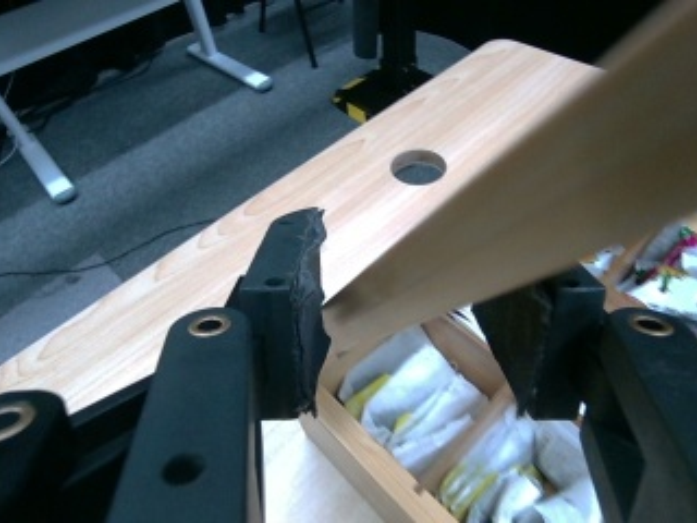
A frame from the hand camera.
Operator: Of the two, the spot at column 229, row 201 and the spot at column 286, row 271, which one is farther back? Tell me briefly.
Robot: Farther: the spot at column 229, row 201
Operator: Along the viewing direction, how far away is the spot at column 227, row 110, in meters? Tell me briefly.
Robot: Looks like 1.73 m.
Operator: How long would a straight line from the spot at column 295, row 29 to the spot at column 327, row 25 be, in meters? Tell me briefly.
Robot: Around 0.15 m.
Operator: Distance of the spot at column 286, row 271 relative to the spot at column 229, row 201, in meters? Tell me briefly.
Robot: Around 1.39 m, point to point.
